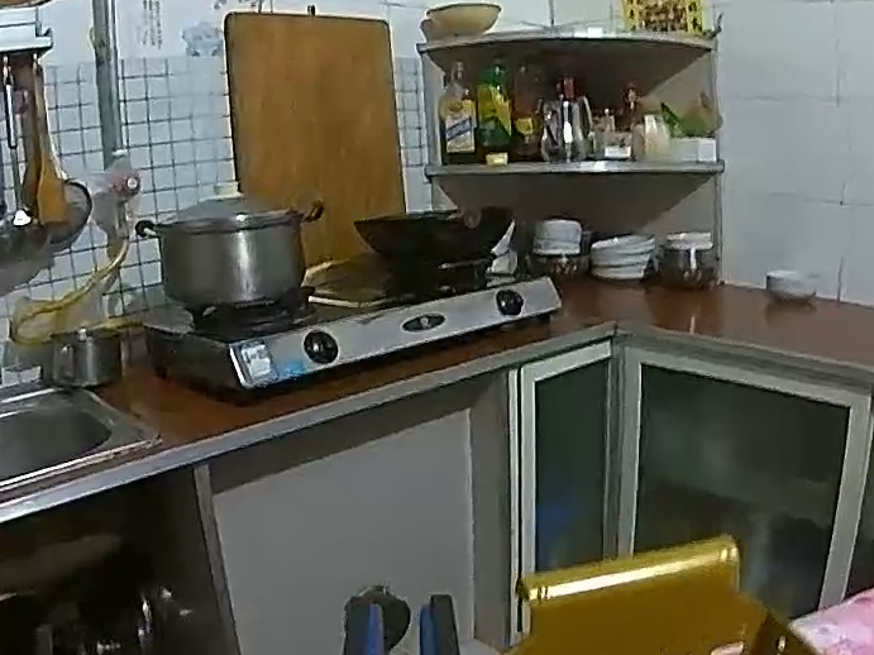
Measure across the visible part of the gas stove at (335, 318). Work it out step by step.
Actual span ≈ 65.6 cm
Edge pixels: (154, 366), (496, 277)
Span in the image = √((496 − 154)² + (366 − 277)²) = 353 px
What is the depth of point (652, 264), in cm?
191.5
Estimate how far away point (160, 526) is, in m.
1.143
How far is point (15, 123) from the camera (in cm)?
116.6
